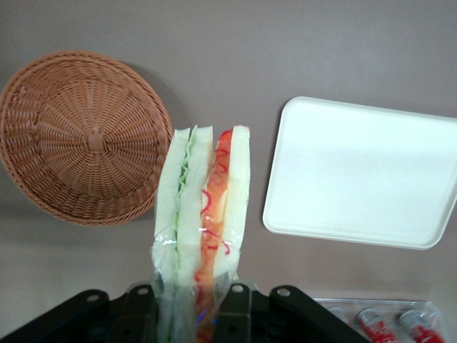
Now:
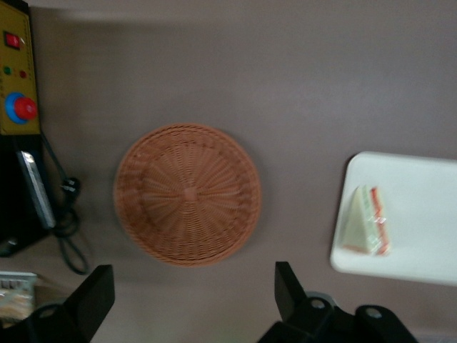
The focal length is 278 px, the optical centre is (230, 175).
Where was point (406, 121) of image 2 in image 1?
[350, 62]
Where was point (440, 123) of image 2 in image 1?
[387, 66]
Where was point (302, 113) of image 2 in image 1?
[229, 47]
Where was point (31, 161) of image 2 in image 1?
out of view
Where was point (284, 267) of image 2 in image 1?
on the gripper
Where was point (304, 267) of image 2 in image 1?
hidden
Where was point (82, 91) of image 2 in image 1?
out of view
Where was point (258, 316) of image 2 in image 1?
hidden
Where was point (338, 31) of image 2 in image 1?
out of view
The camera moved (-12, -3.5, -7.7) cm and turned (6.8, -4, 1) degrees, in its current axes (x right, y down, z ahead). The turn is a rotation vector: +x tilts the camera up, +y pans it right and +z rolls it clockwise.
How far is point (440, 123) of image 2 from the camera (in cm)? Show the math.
Match in image 1: (387, 66)
Lens distortion: small
Corrected for the turn = (387, 66) rotated by (-6.8, 4, -1) degrees = (405, 96)
Parallax in x = 405 − 440 = -35 px
Pixels from centre = 405 − 230 = 175 px
Depth = (focal length × move right − pixels from centre × move ahead) ÷ parallax = (278 × (-12) − 175 × (-7.7)) ÷ (-35) = (-3336 − (-1347.5)) ÷ (-35) = -1988.5 ÷ (-35) = 56.8 cm
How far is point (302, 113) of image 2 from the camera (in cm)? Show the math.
Match in image 1: (229, 47)
Lens distortion: small
Corrected for the turn = (229, 47) rotated by (-6.8, 4, -1) degrees = (246, 85)
Parallax in x = 246 − 302 = -56 px
Pixels from centre = 246 − 230 = 16 px
Depth = (focal length × move right − pixels from centre × move ahead) ÷ parallax = (278 × (-12) − 16 × (-7.7)) ÷ (-56) = (-3336 − (-123.2)) ÷ (-56) = -3212.8 ÷ (-56) = 57.4 cm
